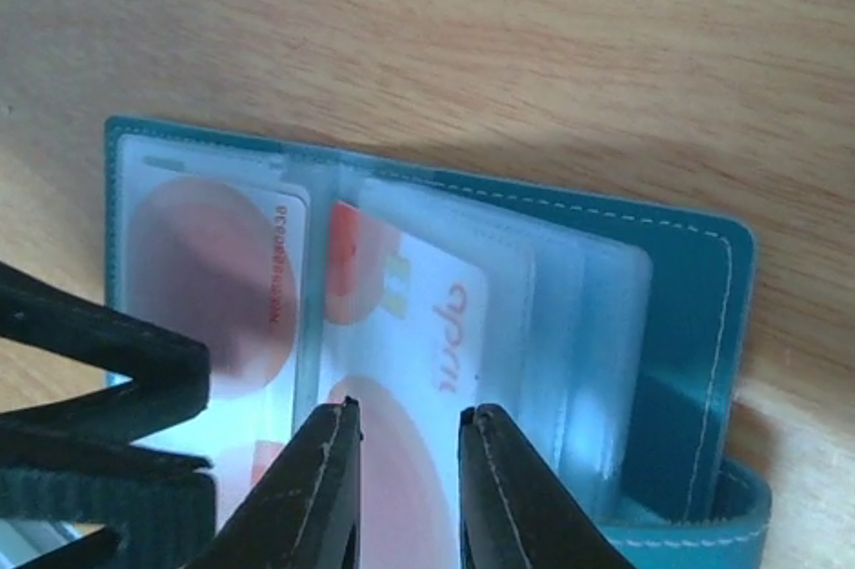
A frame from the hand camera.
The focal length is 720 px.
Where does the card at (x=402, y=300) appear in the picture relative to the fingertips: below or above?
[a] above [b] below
[a]
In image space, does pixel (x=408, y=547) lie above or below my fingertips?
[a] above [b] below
[b]
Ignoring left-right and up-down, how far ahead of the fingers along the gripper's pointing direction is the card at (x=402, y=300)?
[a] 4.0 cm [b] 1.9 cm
[a]
